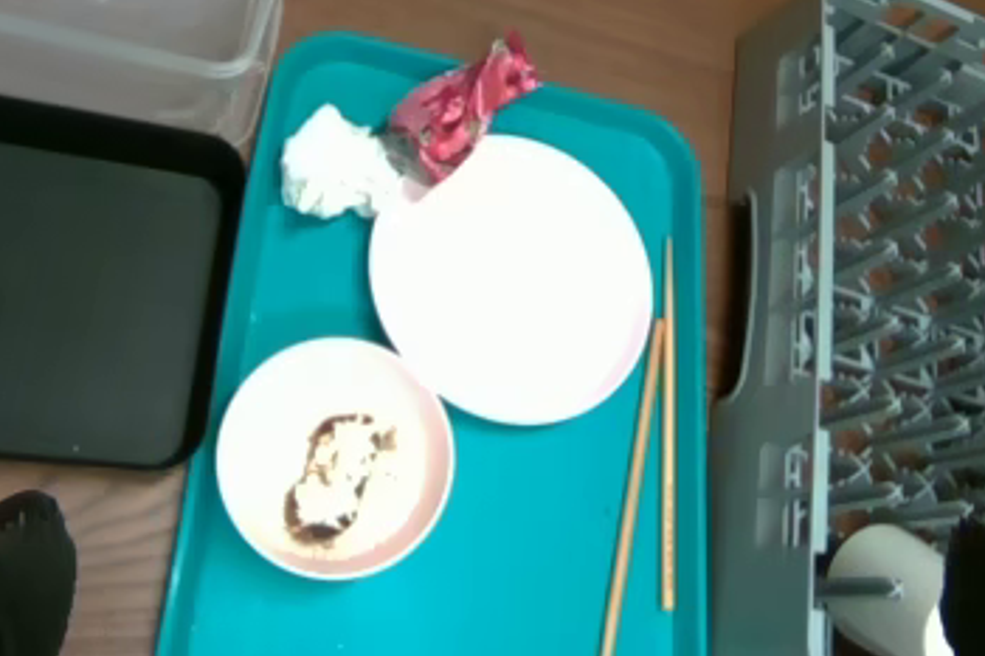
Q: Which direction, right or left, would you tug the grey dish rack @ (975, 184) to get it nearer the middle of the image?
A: left
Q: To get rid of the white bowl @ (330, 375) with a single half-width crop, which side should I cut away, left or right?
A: left
